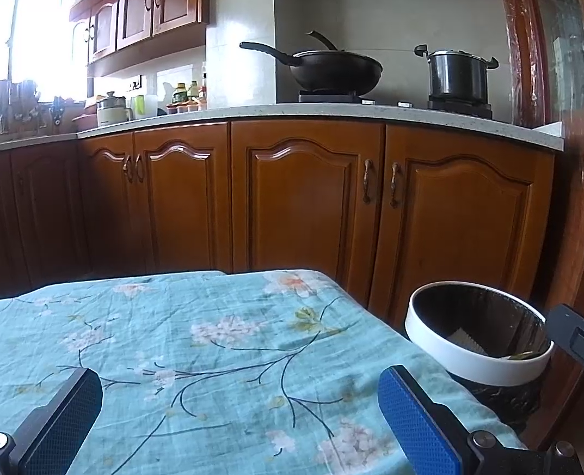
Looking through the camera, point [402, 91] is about 1210 millimetres away.
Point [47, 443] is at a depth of 55 millimetres.
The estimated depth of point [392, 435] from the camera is 211 millimetres.
